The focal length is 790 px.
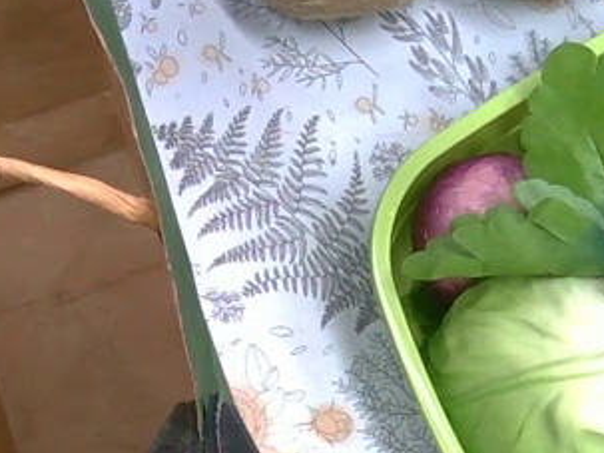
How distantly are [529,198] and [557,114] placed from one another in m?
0.038

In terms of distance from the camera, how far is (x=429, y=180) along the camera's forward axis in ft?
1.244

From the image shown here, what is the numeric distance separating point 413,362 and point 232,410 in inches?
8.34

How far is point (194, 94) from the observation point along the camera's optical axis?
1.424ft

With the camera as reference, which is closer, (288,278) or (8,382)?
(8,382)

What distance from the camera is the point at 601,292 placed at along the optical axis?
0.327m

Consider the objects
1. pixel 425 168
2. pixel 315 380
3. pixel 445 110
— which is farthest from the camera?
pixel 445 110

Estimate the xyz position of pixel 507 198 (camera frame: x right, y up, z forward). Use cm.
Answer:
(9.0, 1.1, 36.3)

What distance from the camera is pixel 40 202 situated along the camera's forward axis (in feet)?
1.267

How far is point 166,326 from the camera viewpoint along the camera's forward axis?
0.380 meters

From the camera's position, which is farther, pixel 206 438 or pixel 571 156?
pixel 571 156

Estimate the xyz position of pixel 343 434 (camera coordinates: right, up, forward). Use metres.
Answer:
(0.022, -0.109, 0.408)

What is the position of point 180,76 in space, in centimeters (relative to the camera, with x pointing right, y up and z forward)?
(-6.7, 8.1, 43.5)

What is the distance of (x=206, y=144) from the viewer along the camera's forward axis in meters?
0.429

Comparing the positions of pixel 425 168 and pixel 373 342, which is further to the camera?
pixel 373 342

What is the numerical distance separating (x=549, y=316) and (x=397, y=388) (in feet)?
0.388

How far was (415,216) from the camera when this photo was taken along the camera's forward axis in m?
0.382

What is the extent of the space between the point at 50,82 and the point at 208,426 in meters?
0.223

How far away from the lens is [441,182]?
376 millimetres

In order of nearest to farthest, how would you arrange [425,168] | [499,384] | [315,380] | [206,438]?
1. [206,438]
2. [499,384]
3. [425,168]
4. [315,380]

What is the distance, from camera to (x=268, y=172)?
43.0cm

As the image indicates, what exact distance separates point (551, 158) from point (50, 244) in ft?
0.766

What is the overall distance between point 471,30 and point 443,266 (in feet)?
0.614
